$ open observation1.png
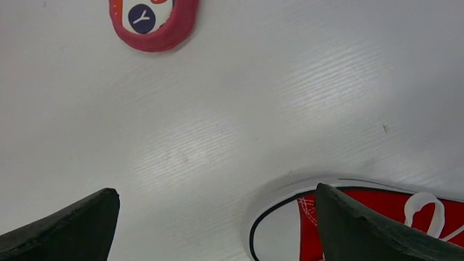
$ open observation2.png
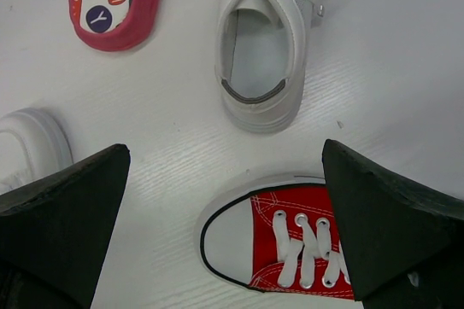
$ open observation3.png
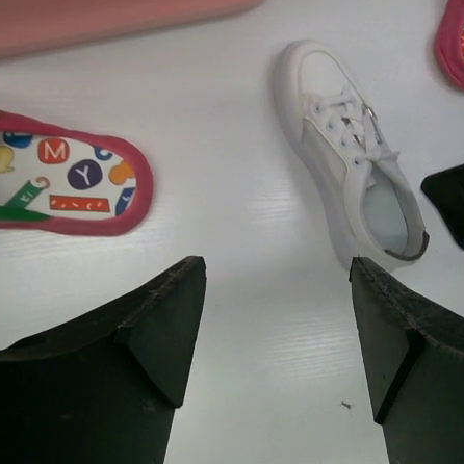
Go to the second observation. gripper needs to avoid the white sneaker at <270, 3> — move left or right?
Left.
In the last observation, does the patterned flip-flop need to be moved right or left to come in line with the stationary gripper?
Right.
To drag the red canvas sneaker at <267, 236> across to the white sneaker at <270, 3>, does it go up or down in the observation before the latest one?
Up.
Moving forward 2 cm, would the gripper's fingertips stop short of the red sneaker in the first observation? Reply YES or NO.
YES.
